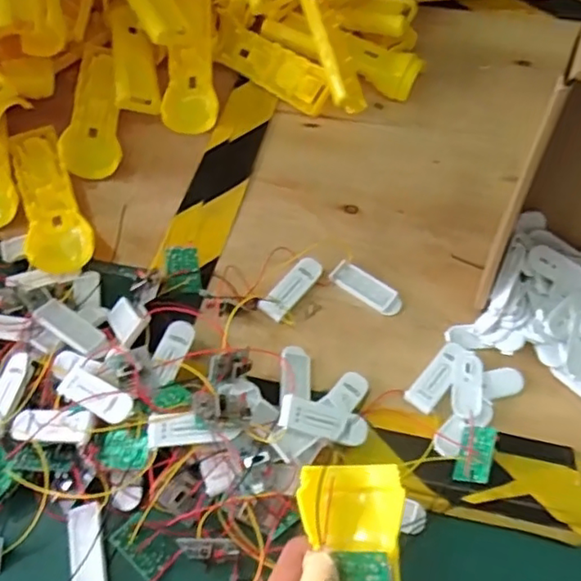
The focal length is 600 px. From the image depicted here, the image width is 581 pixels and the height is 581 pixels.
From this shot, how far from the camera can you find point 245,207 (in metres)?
0.505

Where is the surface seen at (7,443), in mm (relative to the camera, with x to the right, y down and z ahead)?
(-187, 101, 397)

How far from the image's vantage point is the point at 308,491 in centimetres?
29.8

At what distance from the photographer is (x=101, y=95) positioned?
0.564m

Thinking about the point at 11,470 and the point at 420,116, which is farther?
the point at 420,116

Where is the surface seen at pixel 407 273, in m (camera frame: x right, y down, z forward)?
(0.092, -0.013, 0.470)

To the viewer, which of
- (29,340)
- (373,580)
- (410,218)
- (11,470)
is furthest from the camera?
(410,218)

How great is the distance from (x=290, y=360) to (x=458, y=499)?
14.1 centimetres

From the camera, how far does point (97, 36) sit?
2.033 ft

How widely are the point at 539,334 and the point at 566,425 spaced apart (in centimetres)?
6.2

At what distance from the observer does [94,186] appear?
53.4cm

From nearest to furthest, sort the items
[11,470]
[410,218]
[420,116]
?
1. [11,470]
2. [410,218]
3. [420,116]

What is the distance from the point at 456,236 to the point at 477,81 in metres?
0.198

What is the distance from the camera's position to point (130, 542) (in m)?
0.370

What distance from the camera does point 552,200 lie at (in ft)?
1.402

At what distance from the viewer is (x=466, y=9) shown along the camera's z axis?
2.152 feet

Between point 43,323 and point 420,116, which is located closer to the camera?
point 43,323

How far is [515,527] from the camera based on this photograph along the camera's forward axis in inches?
14.94

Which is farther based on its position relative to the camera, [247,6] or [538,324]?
[247,6]

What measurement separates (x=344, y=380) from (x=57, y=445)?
0.647 ft

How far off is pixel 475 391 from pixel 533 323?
0.063 meters

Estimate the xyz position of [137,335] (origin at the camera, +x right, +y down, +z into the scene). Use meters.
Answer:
(-0.106, 0.032, 0.419)

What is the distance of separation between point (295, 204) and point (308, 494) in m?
0.271
